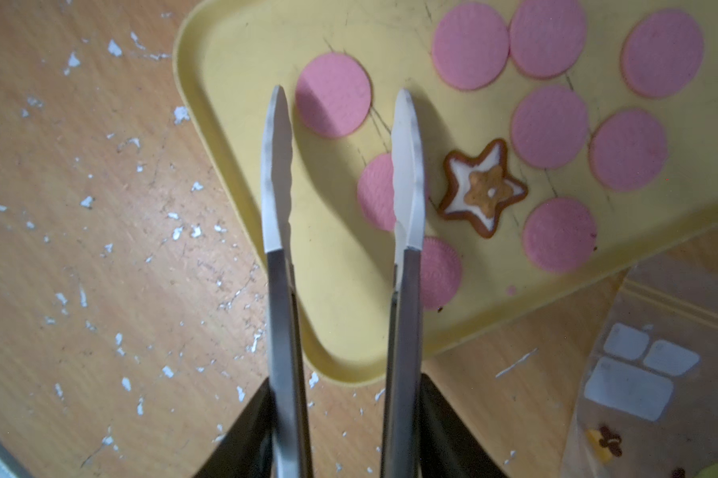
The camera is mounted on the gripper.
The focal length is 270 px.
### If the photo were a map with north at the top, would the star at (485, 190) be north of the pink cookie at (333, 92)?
no

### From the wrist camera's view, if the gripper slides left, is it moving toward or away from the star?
away from

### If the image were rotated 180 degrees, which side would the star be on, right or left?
left

